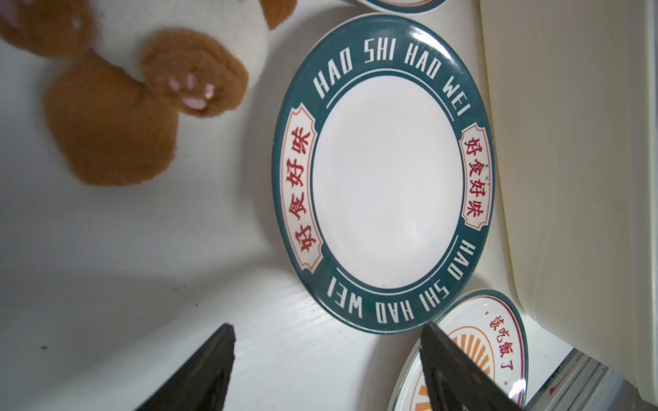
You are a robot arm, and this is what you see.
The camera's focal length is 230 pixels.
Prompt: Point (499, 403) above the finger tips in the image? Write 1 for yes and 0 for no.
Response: 0

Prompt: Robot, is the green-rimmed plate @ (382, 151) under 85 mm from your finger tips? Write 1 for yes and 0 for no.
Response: 0

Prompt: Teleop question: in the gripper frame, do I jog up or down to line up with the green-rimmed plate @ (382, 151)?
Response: up

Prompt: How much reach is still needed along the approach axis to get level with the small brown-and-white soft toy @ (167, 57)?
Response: 22 mm

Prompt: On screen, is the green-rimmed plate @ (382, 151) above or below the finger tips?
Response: above

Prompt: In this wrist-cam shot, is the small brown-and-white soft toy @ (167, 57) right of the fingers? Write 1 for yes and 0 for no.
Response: 0

